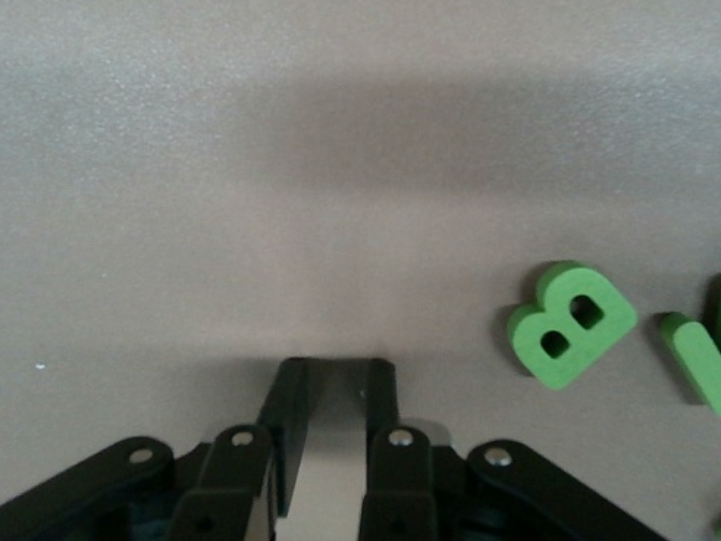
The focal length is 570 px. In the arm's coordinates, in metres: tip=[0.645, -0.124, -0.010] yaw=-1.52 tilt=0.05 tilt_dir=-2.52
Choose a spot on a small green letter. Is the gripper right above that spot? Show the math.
Small green letter: at (558, 334)
Spot straight below the gripper: (336, 417)
Gap right in the image ≈ 0.061 m
Gap up in the image ≈ 0.025 m
Image right, in the arm's axes = (cos(yaw), sin(yaw)) = (cos(-1.52), sin(-1.52)) = (0.051, -0.999)
Image up, in the arm's axes = (-sin(yaw), cos(yaw)) = (0.999, 0.051)
Move = gap right * image right + gap up * image up = 0.061 * (0.051, -0.999) + 0.025 * (0.999, 0.051) = (0.028, -0.060) m
Target = tip + move = (0.645, -0.124) + (0.028, -0.060) = (0.673, -0.184) m
Distance to move = sqrt(0.028^2 + (-0.060)^2) = 0.066 m
Lined up (within 0.02 m)? 0.066 >= 0.02, so no
